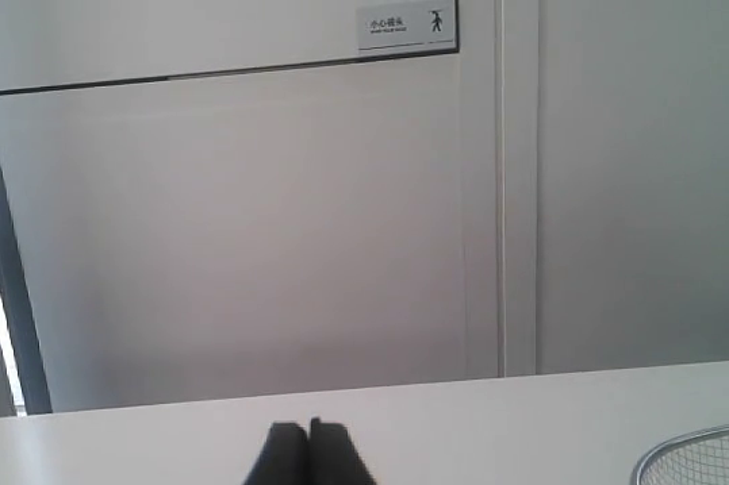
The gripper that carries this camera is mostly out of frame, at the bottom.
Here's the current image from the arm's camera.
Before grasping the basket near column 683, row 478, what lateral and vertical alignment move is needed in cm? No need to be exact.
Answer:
26 cm to the right and 20 cm down to line up with the basket.
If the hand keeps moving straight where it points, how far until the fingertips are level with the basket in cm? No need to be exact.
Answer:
Around 28 cm to go.
